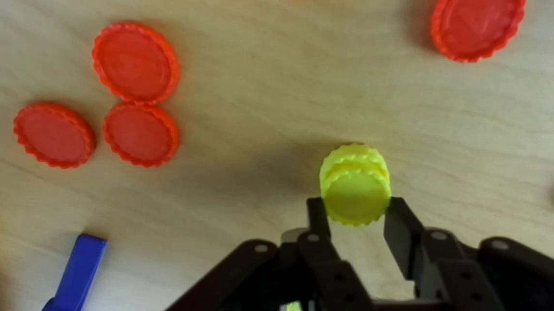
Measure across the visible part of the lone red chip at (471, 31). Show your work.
Physical size ~ 3.1 cm
Edges: (430, 31), (517, 31)
Apparent size = 517 - 430 = 87 px
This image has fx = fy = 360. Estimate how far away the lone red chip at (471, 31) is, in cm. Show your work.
Distance = focal length * physical size / apparent size = 360 * 3.1 / 87 = 12.8 cm
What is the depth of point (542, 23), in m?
0.135
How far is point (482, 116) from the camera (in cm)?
15.8
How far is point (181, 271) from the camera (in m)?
0.225
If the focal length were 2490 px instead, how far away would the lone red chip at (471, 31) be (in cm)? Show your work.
Distance = focal length * physical size / apparent size = 2490 * 3.1 / 87 = 88.7 cm
